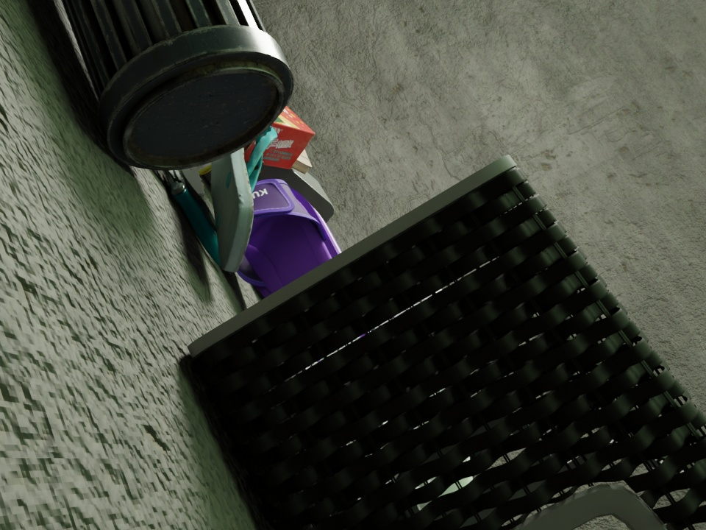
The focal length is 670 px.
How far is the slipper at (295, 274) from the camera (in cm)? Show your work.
Edges: (269, 179), (200, 353)
Real span across the line of sight ≈ 19.1 cm
Apparent span = √((269 - 200)² + (353 - 179)²) = 187 px
Distance from the camera = focal length · real span / apparent span = 670 · 19.1 / 187 = 68.4 cm
